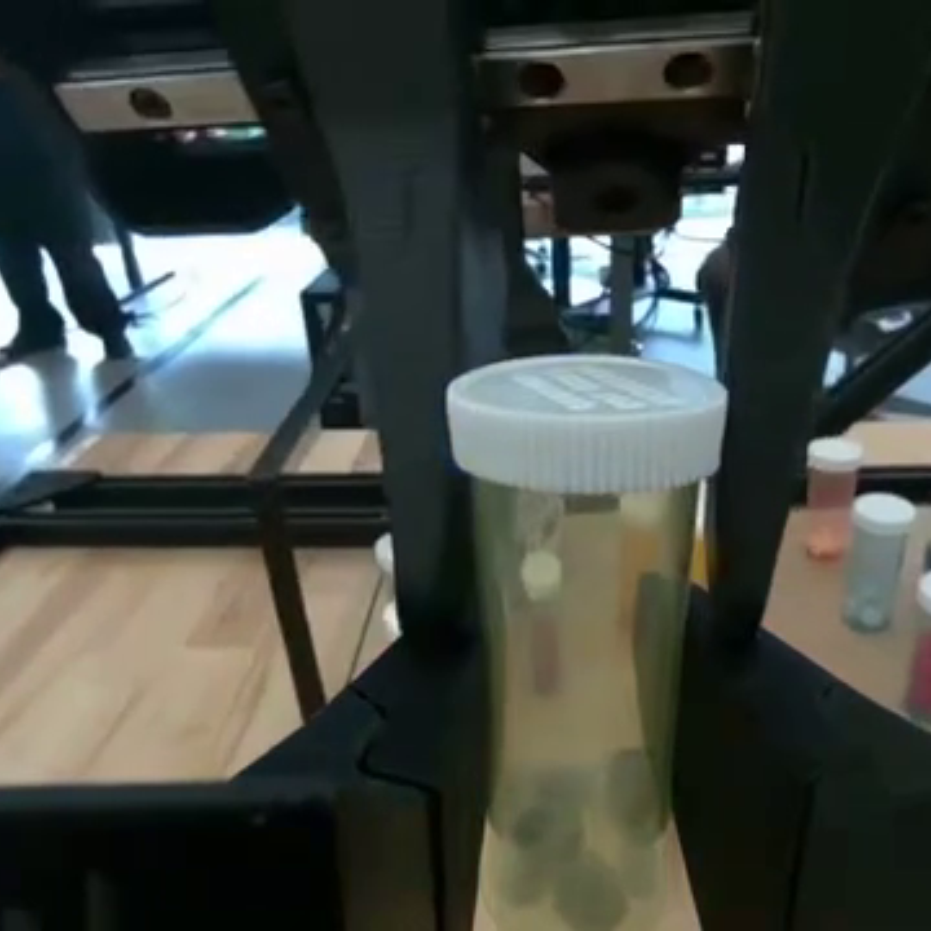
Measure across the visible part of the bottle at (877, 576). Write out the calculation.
True size ≈ 6.8 cm
Opposite edges: (873, 633), (884, 493)
Apparent size = sqrt((884 - 873)^2 + (633 - 493)^2) = 140 px
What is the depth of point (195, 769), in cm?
40.5
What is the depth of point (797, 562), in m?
0.446
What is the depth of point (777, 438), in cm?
9.1
